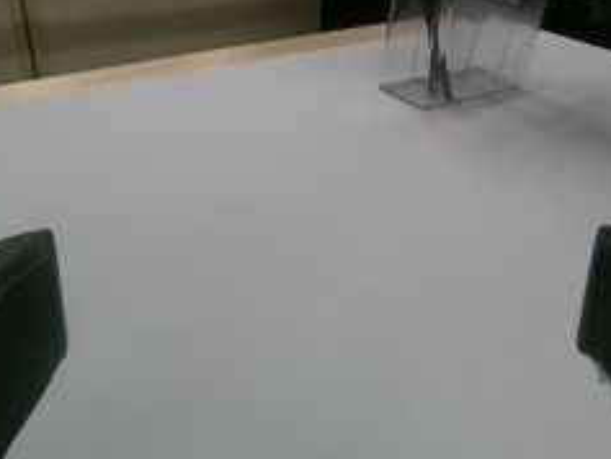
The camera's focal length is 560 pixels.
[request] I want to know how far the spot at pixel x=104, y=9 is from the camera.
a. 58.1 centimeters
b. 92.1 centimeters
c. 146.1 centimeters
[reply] c. 146.1 centimeters
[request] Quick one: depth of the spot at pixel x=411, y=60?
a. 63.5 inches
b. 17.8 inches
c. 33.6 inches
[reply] b. 17.8 inches
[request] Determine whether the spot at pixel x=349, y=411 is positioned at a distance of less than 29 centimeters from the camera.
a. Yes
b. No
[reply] a. Yes
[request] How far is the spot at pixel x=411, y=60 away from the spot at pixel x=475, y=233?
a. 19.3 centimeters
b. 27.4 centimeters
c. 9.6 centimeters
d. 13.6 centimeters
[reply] a. 19.3 centimeters
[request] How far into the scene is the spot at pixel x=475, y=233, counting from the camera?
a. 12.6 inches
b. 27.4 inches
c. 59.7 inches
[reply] a. 12.6 inches
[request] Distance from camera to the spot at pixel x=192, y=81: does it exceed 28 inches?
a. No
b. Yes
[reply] a. No
